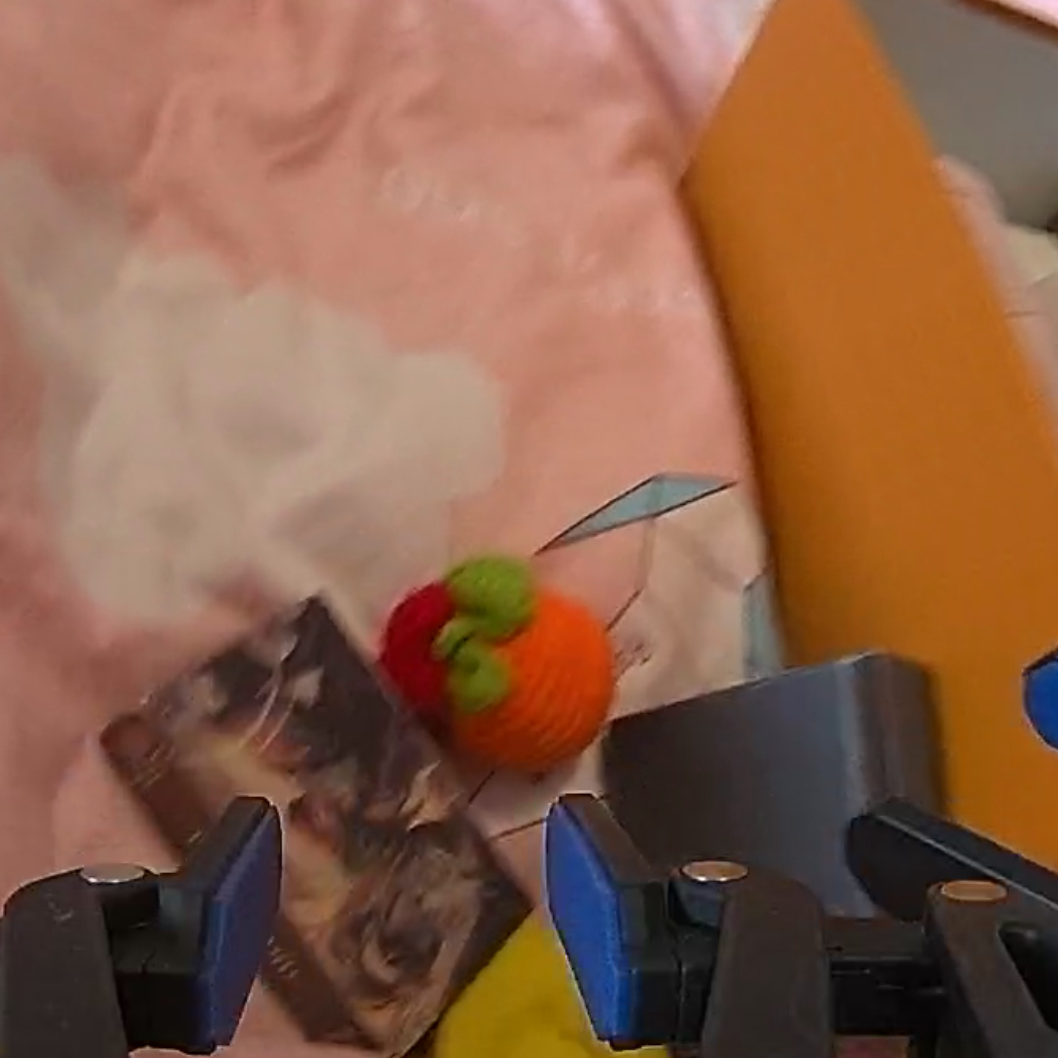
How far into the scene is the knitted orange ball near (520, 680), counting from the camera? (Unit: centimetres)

25.4 cm

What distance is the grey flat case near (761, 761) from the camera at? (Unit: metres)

0.240 m

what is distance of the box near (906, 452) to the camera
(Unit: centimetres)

26.2 cm

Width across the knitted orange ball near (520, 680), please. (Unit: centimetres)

5.2 cm

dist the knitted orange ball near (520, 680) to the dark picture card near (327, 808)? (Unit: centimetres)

5.1 cm

